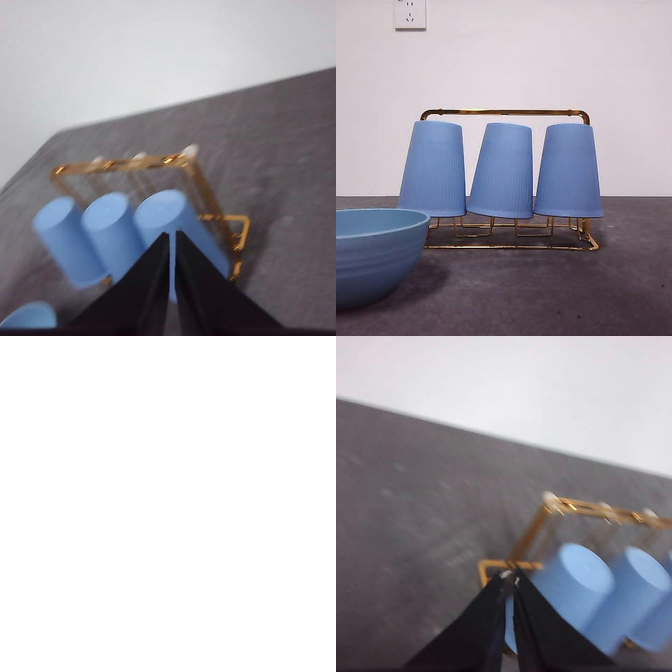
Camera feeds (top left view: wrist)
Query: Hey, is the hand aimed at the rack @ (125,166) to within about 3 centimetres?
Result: No.
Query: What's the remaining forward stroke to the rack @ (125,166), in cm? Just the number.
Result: 23.5
